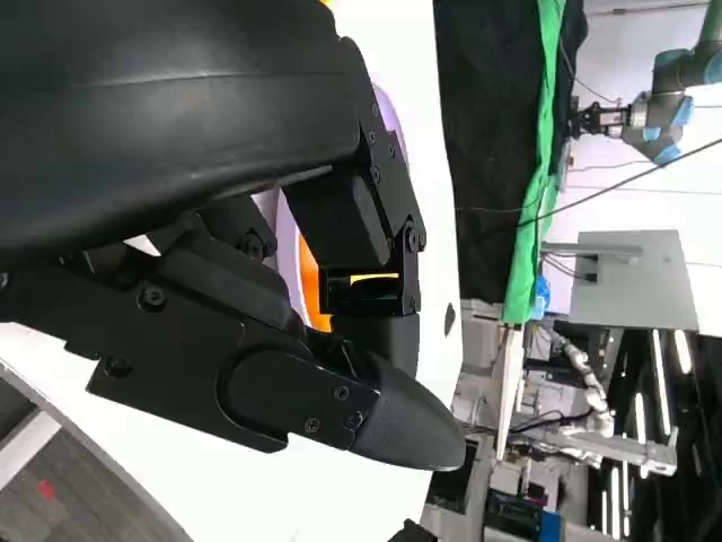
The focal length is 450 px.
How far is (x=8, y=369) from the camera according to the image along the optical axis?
15.0 centimetres

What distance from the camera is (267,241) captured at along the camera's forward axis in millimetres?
117

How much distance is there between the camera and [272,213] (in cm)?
26.6

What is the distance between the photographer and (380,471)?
523 mm

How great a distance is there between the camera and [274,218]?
0.870 feet

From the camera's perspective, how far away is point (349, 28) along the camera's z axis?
33.1 centimetres

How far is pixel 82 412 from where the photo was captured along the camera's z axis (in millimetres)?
173

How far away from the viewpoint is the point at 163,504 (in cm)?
21.3

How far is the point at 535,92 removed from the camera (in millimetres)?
787
